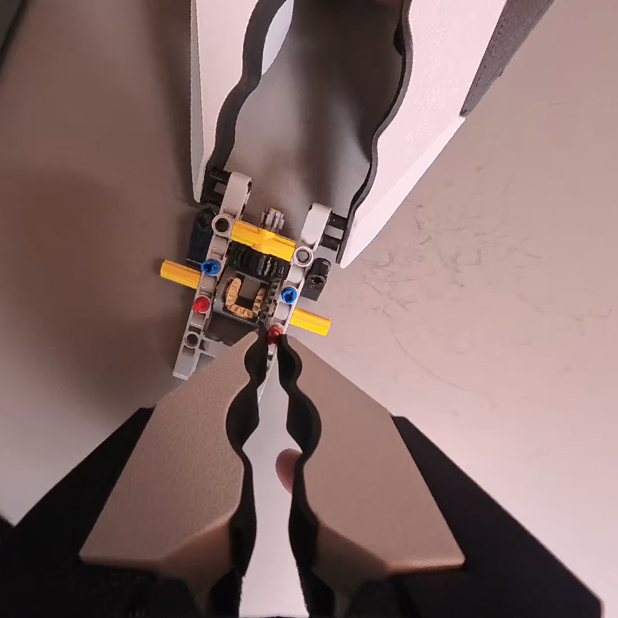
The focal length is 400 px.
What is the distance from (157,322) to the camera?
0.578ft

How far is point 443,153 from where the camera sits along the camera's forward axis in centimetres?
20.2

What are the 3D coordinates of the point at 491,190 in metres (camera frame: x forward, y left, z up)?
(0.202, -0.082, 0.051)

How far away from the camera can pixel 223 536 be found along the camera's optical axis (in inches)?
2.43

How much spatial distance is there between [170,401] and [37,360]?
11.5 centimetres

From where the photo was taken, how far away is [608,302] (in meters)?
0.201

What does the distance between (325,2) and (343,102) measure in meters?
0.045

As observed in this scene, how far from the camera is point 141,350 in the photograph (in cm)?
17.4

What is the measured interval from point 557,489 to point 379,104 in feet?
0.647

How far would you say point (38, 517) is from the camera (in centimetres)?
6.1

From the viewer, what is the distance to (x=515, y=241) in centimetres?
20.0

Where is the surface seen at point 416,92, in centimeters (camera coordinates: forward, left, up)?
(13.7, -3.1, 6.3)

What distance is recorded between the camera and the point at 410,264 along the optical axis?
0.634 feet

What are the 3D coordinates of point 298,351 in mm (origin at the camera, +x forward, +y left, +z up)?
(120, 4, -14)

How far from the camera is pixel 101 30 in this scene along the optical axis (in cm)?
19.2
